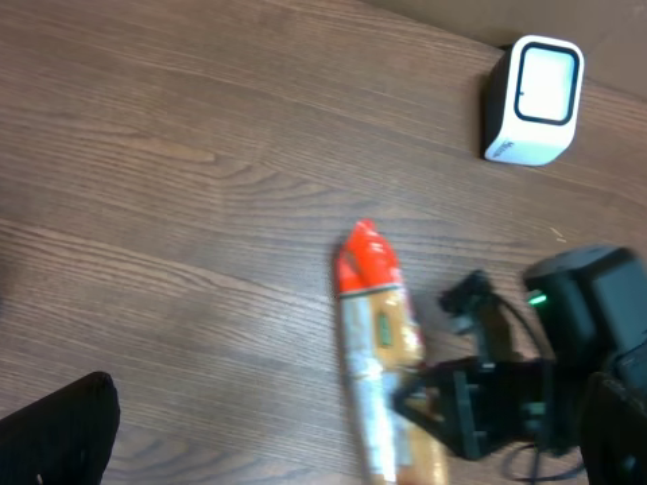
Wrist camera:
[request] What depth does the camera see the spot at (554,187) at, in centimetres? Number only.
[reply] 52.9
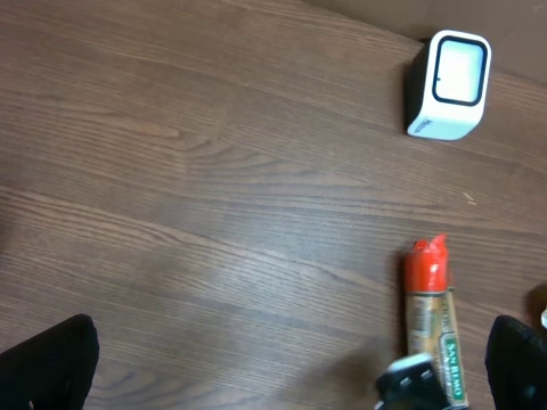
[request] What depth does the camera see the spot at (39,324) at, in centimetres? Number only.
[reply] 40.0
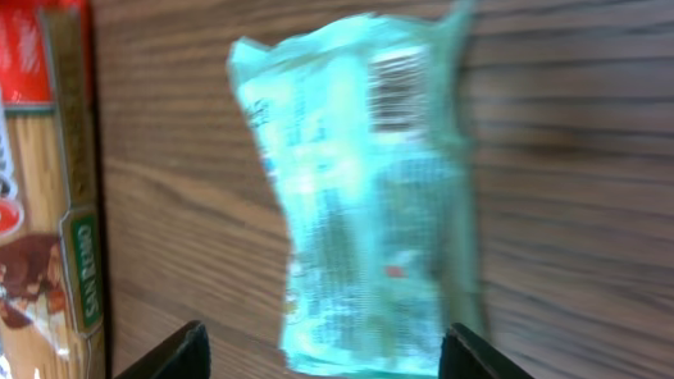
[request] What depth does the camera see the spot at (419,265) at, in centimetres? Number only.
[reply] 13.7
